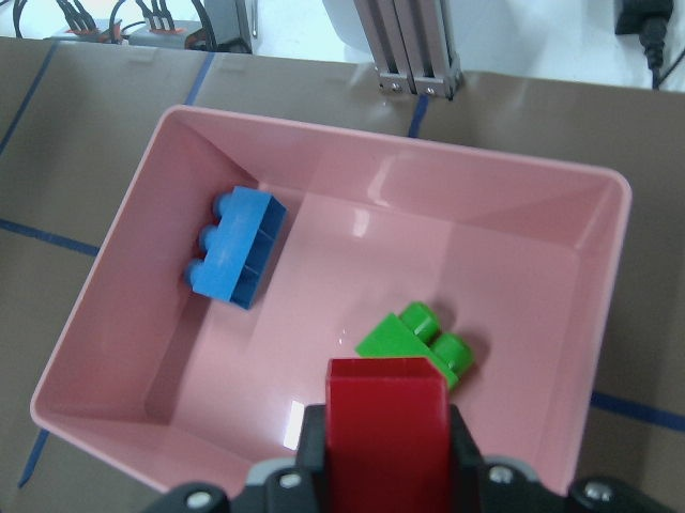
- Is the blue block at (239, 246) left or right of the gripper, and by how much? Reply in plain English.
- 9.8 cm to the left to line up with the blue block at (239, 246).
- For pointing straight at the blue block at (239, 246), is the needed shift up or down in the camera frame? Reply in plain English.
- Head up to aim at the blue block at (239, 246).
